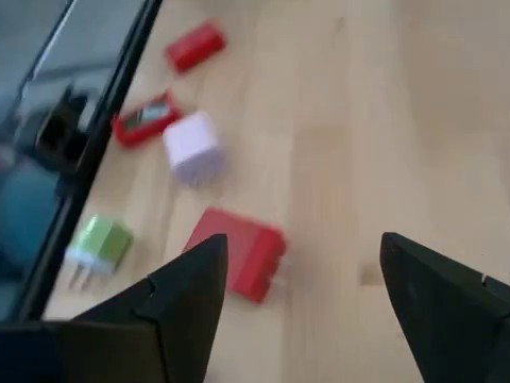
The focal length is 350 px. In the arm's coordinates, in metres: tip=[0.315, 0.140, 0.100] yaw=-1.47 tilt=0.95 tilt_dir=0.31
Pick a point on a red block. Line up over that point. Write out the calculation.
Red block: pixel (203, 42)
Spot straight below the gripper: (347, 320)
Offset right in the image ~ -0.113 m
Offset up in the image ~ 0.272 m
Image right, in the arm's axes = (cos(yaw), sin(yaw)) = (cos(-1.47), sin(-1.47)) = (0.101, -0.995)
Image up, in the arm's axes = (-sin(yaw), cos(yaw)) = (0.995, 0.101)
Move = offset right * image right + offset up * image up = -0.113 * (0.101, -0.995) + 0.272 * (0.995, 0.101) = (0.259, 0.140) m
New position = tip + move = (0.315, 0.140) + (0.259, 0.140) = (0.574, 0.280) m
Distance to move = sqrt(0.259**2 + 0.140**2) = 0.294 m
Lined up before the move (within 0.02 m)? 0.294 >= 0.02, so no
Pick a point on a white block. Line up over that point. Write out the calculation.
White block: pixel (190, 139)
Spot straight below the gripper: (347, 320)
Offset right in the image ~ -0.104 m
Offset up in the image ~ 0.134 m
Image right, in the arm's axes = (cos(yaw), sin(yaw)) = (cos(-1.47), sin(-1.47)) = (0.101, -0.995)
Image up, in the arm's axes = (-sin(yaw), cos(yaw)) = (0.995, 0.101)
Move = offset right * image right + offset up * image up = -0.104 * (0.101, -0.995) + 0.134 * (0.995, 0.101) = (0.123, 0.117) m
New position = tip + move = (0.315, 0.140) + (0.123, 0.117) = (0.438, 0.257) m
Distance to move = sqrt(0.123**2 + 0.117**2) = 0.170 m
Lined up before the move (within 0.02 m)? 0.170 >= 0.02, so no
